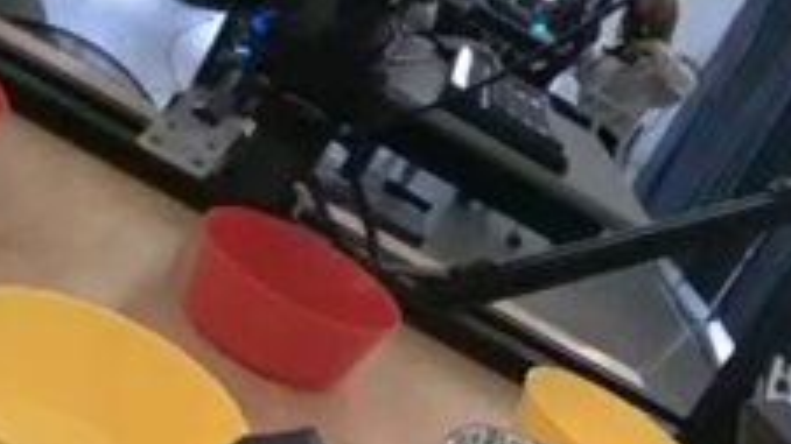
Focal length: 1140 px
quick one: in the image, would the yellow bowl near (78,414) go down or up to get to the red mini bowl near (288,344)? up
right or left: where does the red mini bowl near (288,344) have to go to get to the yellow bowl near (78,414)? left
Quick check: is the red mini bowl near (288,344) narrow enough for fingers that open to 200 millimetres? yes
